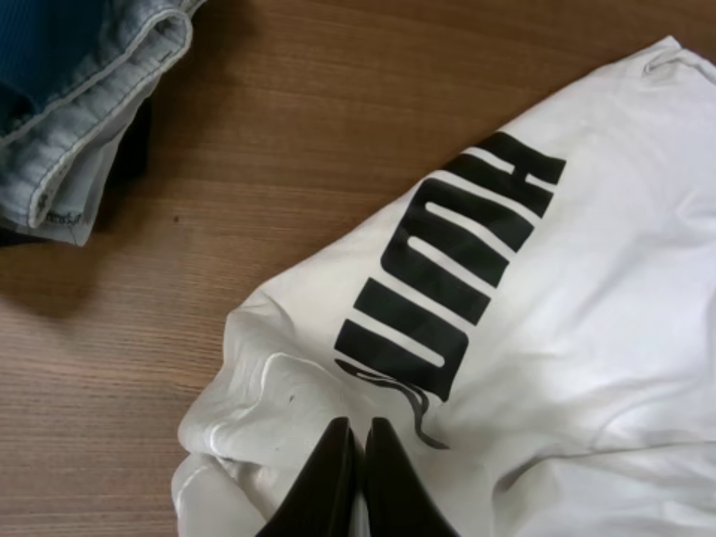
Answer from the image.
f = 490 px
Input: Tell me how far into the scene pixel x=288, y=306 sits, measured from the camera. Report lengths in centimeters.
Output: It's 30.5 cm away.
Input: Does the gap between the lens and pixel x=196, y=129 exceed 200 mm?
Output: Yes.
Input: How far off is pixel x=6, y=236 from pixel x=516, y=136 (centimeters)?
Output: Around 33.0 cm.
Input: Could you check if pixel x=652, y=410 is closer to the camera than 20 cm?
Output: No.
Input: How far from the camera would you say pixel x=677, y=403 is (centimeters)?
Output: Looks like 34.2 cm.
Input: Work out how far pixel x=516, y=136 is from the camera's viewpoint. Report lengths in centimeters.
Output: It's about 34.7 cm away.
